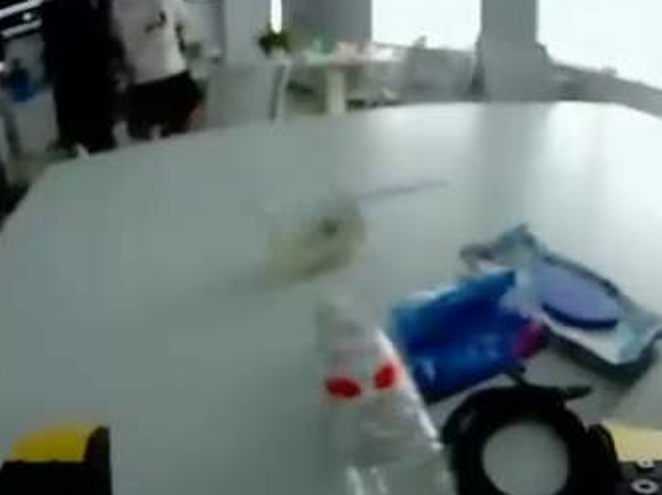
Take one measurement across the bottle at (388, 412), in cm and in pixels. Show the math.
Real span: about 5.2 cm
Edge pixels: (332, 428), (424, 402)
Span in the image = sqrt((424 - 332)^2 + (428 - 402)^2) = 96 px
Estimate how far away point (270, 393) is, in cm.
28.2
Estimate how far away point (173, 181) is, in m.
0.69
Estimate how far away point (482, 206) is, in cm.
56.0
